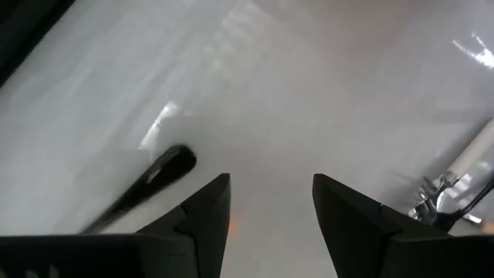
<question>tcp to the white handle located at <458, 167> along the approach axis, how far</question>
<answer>0.112 m</answer>
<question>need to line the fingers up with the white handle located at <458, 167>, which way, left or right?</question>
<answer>right</answer>
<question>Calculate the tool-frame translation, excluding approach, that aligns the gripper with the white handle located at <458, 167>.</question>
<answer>right 0.184 m and down 0.045 m</answer>
